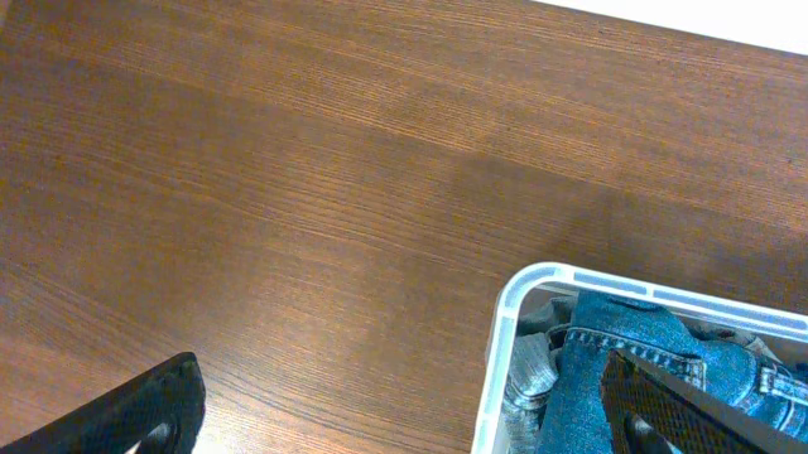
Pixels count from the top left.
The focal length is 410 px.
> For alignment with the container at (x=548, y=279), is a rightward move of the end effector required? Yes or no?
yes
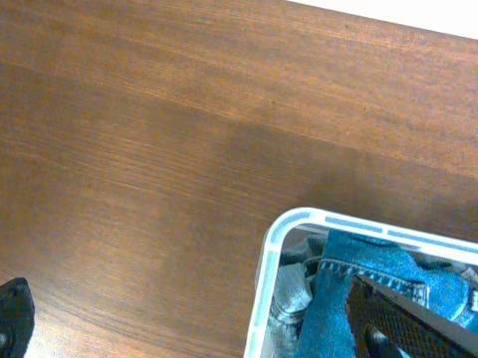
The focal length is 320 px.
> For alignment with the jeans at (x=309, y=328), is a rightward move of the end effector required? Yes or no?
yes
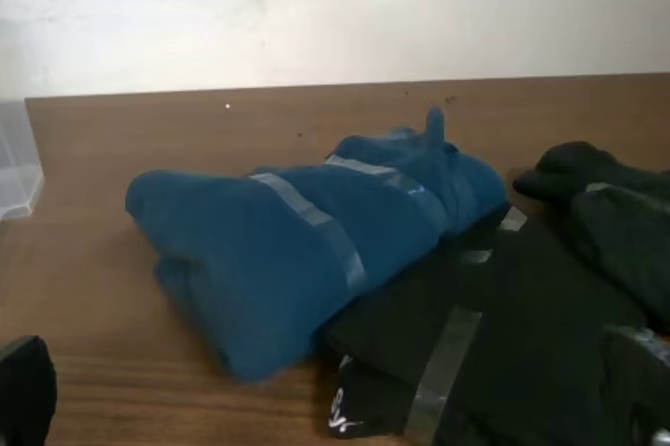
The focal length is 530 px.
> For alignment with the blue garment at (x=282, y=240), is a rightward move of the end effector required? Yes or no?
no
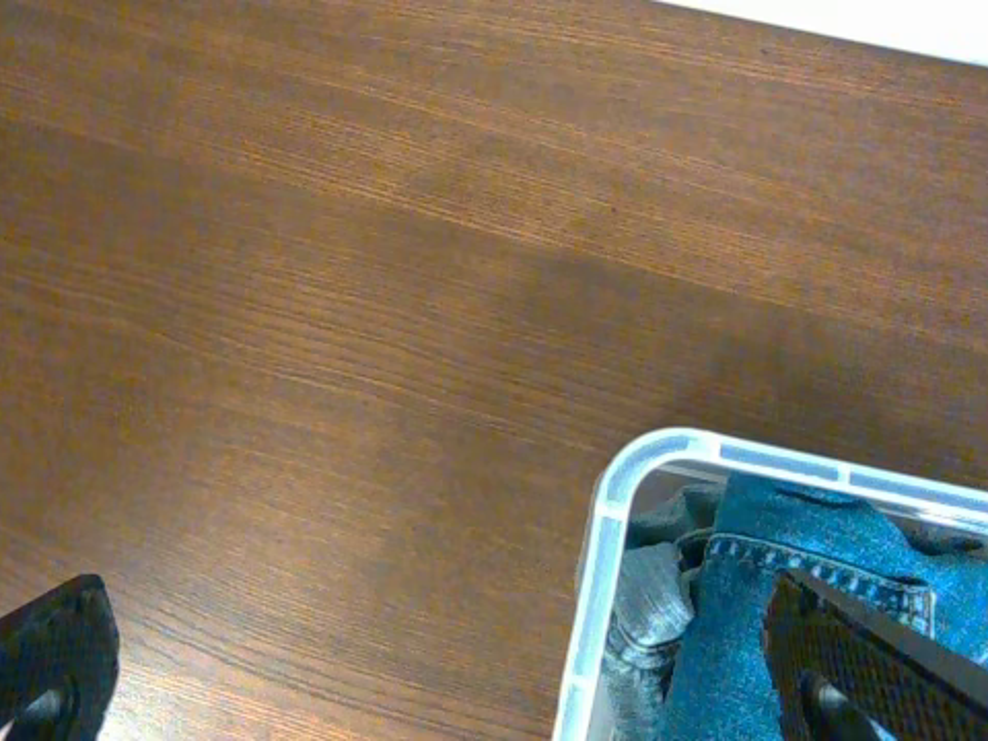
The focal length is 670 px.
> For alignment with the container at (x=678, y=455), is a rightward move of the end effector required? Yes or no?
yes
